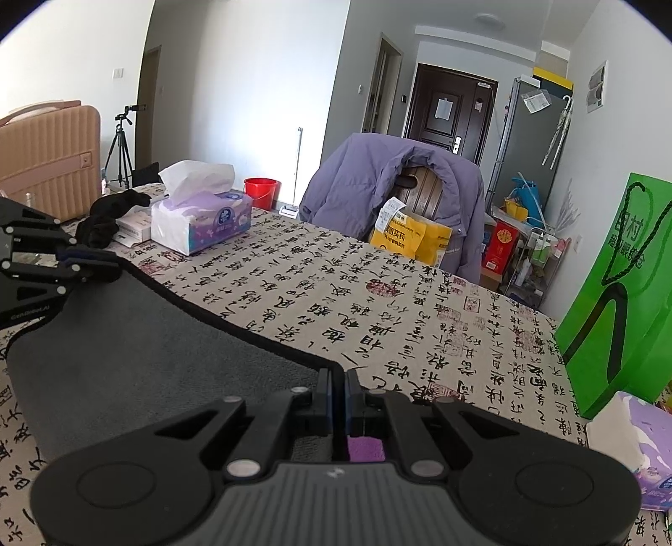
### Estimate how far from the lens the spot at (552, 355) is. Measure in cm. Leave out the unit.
33.8

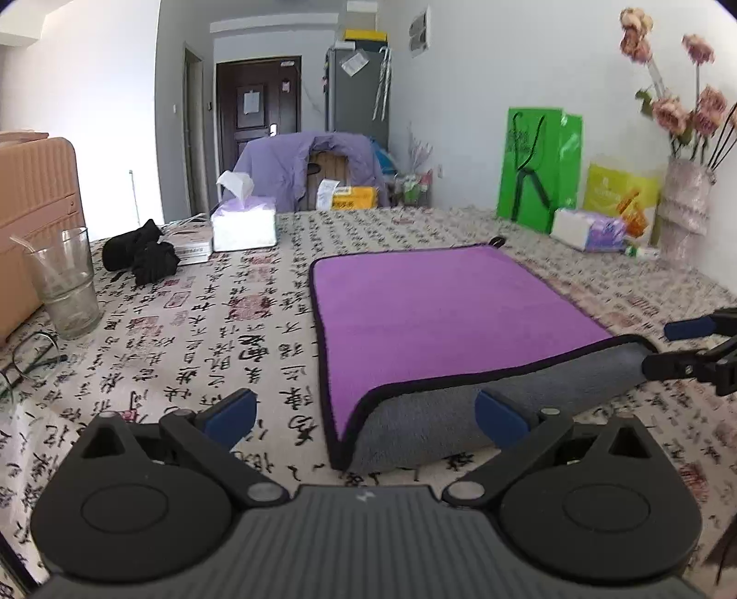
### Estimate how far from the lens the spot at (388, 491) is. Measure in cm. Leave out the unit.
5.9

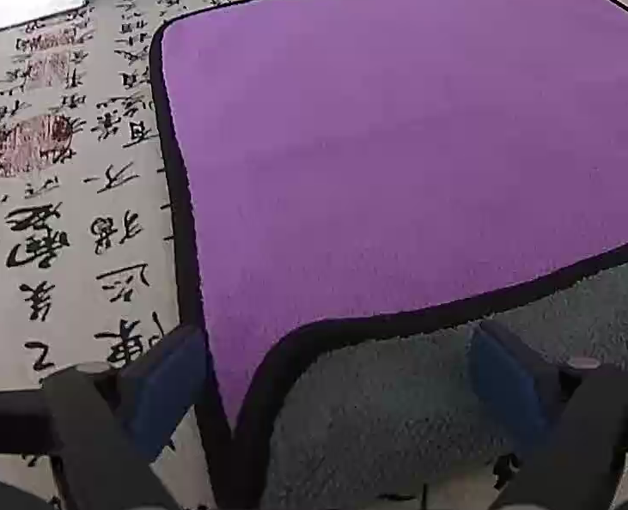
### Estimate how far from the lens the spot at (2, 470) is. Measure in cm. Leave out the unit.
15.1

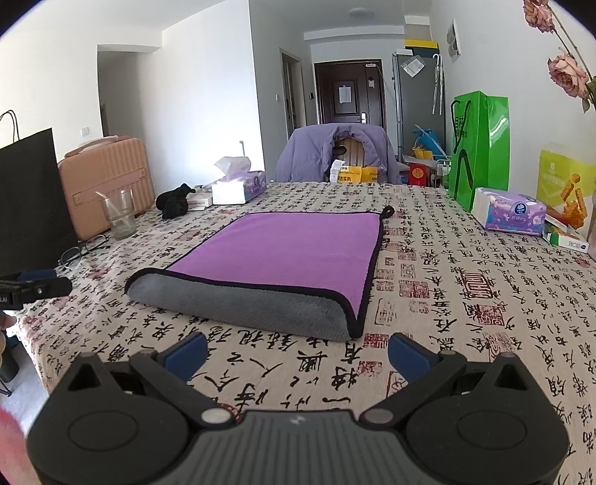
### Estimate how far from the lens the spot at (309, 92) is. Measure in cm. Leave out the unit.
401.0

